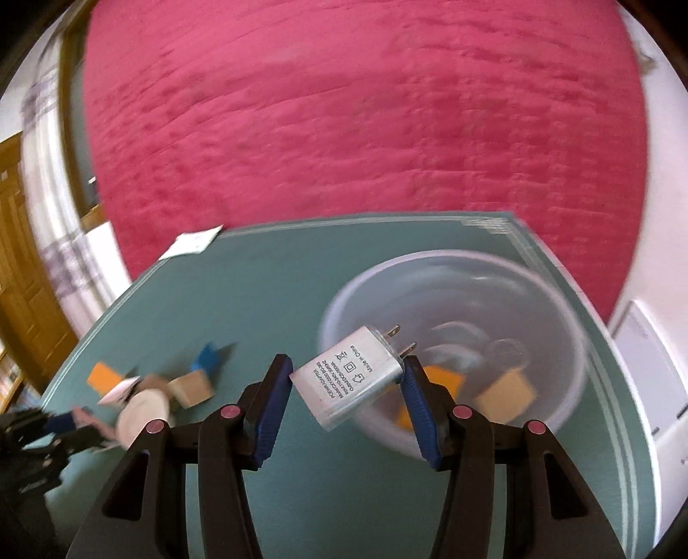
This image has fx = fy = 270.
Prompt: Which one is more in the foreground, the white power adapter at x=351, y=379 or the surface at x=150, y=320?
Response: Closer: the white power adapter at x=351, y=379

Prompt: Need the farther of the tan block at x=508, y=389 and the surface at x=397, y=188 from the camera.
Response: The surface at x=397, y=188 is the more distant one.

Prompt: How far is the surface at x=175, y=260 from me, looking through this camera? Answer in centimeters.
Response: It's about 49 cm away.

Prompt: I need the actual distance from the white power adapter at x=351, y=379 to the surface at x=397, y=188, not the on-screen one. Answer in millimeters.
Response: They're about 451 mm apart.

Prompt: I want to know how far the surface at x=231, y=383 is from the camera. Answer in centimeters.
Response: 22 cm.

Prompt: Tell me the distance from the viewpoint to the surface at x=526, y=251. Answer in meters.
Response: 0.32 m, roughly.

